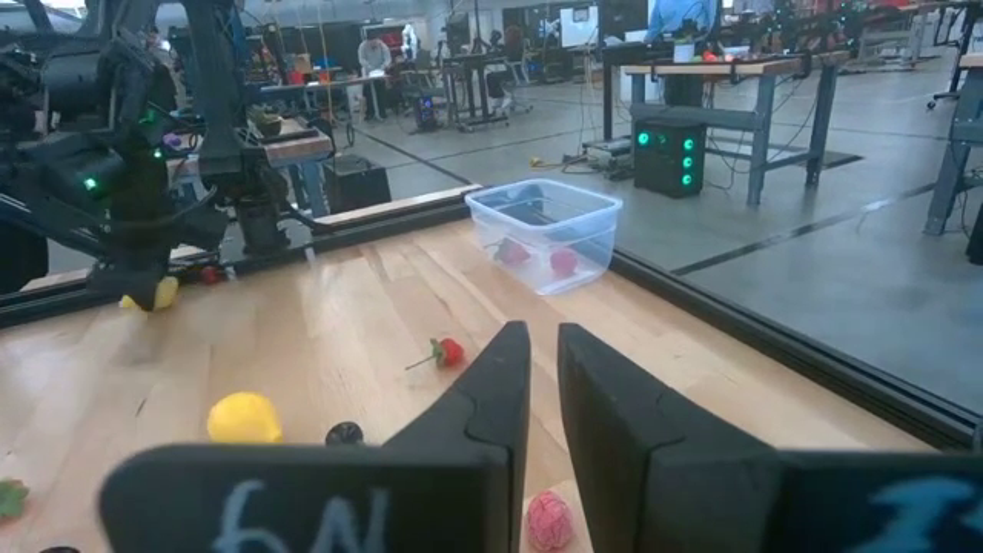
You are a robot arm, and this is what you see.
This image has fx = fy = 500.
Are my fingertips within 20 centimetres of the small red strawberry seen at x=564, y=258? Answer: No.
